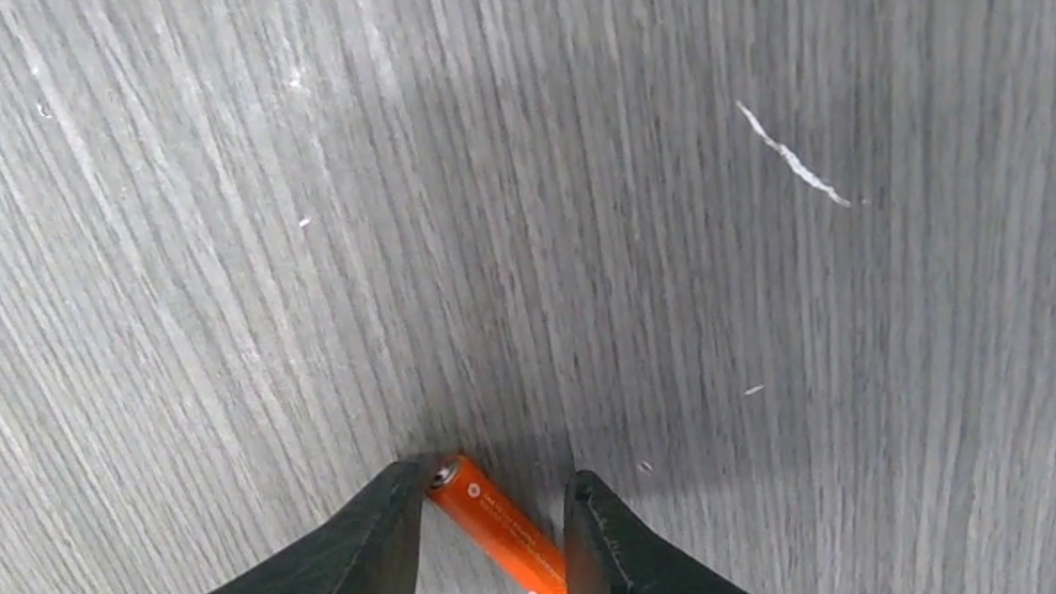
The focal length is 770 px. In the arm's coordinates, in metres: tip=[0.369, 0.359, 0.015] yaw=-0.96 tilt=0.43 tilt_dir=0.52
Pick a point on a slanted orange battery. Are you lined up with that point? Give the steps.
Slanted orange battery: pixel (502, 536)
Going straight down, the gripper lands at: (488, 478)
Offset right in the picture ~ 0.003 m
Offset up in the picture ~ -0.010 m
Picture right, in the arm's axes = (cos(yaw), sin(yaw)) = (cos(-0.96), sin(-0.96)) = (0.574, -0.819)
Picture up, in the arm's axes = (-sin(yaw), cos(yaw)) = (0.819, 0.574)
Move = offset right * picture right + offset up * picture up = 0.003 * (0.574, -0.819) + (-0.010) * (0.819, 0.574) = (-0.006, -0.008) m
Goal = tip + move = (0.369, 0.359) + (-0.006, -0.008) = (0.363, 0.351) m
Distance to move = sqrt((-0.006)**2 + (-0.008)**2) = 0.010 m
Lined up (within 0.02 m)? 0.010 < 0.02, so yes
